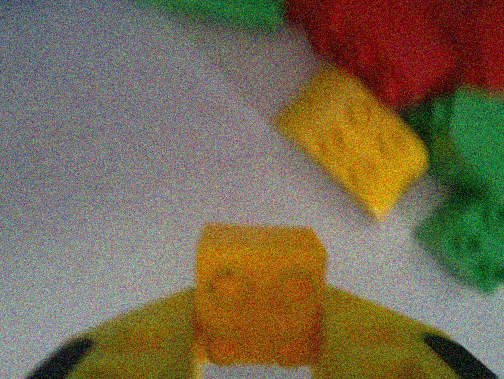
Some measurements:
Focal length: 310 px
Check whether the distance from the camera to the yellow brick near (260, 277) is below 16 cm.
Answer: yes
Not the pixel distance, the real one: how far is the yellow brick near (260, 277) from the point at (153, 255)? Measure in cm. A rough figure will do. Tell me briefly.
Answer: Somewhere around 8 cm.
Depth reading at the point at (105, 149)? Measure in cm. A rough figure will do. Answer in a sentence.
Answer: It's roughly 13 cm from the lens.
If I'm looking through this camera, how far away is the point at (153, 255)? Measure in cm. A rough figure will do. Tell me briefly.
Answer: Roughly 13 cm from the viewpoint.
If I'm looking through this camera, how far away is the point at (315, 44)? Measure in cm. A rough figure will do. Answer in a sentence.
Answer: The camera is 13 cm from the point at (315, 44).
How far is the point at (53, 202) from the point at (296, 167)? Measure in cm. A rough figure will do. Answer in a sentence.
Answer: I'd say 11 cm.
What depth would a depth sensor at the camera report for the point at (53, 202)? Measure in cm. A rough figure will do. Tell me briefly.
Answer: Close to 13 cm.
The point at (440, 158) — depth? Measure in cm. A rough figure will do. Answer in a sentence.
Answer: The camera is 12 cm from the point at (440, 158).
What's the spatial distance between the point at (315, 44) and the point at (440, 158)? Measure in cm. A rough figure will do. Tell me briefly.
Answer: 7 cm
